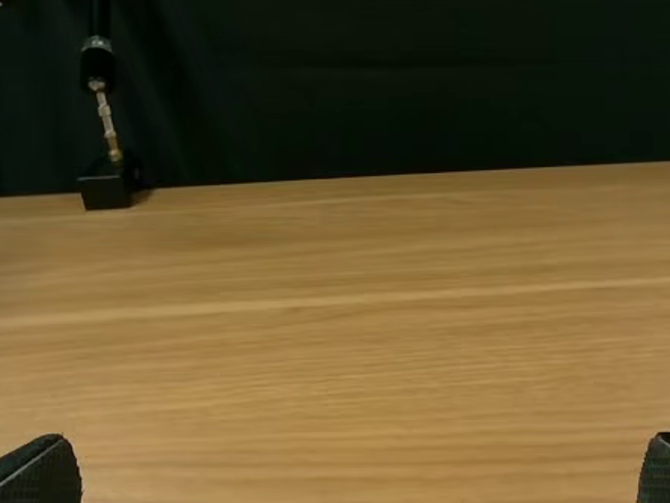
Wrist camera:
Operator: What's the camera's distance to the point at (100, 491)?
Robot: 29.0 centimeters.
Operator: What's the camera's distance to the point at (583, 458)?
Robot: 28.9 centimeters.
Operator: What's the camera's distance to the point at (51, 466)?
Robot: 8.9 centimeters.
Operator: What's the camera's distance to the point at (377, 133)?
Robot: 72.2 centimeters.
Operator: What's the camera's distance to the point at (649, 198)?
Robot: 54.7 centimeters.
